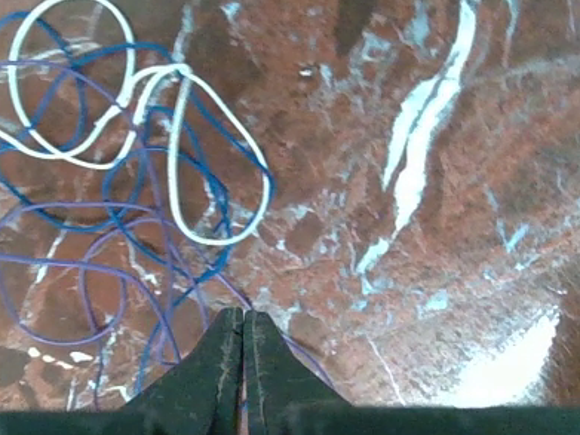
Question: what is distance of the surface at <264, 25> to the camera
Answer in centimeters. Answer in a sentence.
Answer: The surface at <264, 25> sits 24.2 centimeters from the camera.

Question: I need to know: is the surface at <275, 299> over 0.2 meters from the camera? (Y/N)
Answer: Y

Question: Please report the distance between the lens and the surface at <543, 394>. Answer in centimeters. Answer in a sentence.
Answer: In camera coordinates, the surface at <543, 394> has a depth of 23.9 centimeters.

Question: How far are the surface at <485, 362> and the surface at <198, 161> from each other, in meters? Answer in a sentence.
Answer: Between the surface at <485, 362> and the surface at <198, 161>, the distance is 0.150 meters.

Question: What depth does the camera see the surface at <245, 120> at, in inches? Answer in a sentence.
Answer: The surface at <245, 120> has a depth from the camera of 9.9 inches.

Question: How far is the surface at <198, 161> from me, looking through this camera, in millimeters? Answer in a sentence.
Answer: The estimated depth of the surface at <198, 161> from the camera is 259 millimeters.

